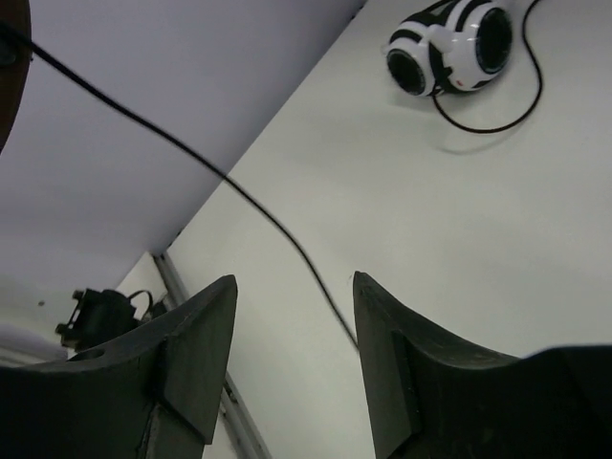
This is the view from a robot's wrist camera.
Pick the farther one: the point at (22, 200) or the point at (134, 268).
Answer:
the point at (134, 268)
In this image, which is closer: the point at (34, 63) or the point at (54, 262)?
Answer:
the point at (34, 63)
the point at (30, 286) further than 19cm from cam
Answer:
yes
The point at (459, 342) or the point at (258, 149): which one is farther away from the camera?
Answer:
the point at (258, 149)
